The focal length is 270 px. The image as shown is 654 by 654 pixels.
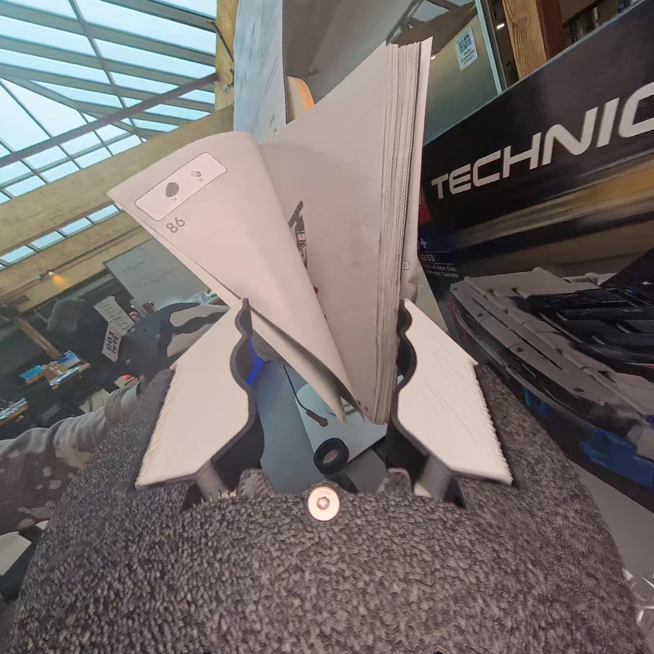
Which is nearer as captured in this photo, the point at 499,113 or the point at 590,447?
the point at 499,113

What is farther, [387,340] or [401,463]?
[387,340]

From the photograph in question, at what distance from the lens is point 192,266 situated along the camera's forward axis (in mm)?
154

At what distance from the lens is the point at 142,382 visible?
1.148ft

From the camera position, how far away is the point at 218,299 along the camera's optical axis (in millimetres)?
2766

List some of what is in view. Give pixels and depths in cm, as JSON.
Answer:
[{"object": "black set box", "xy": [530, 177], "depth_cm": 12.2}]

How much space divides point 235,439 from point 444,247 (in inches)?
7.63

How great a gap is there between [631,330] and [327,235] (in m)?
0.148

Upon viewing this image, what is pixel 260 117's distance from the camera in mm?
266

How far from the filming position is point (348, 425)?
37.7 cm

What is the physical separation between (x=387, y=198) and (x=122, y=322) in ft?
9.226

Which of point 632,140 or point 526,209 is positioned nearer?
point 632,140

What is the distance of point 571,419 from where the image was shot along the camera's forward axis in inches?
7.35

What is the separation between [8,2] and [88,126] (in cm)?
156.4

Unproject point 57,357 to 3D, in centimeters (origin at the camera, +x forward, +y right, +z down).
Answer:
(435.3, -427.7, 48.9)

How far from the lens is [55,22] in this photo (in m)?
4.210

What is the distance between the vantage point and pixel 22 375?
4.593 metres

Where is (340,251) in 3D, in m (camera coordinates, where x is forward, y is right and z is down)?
(0.153, 0.007, -0.042)
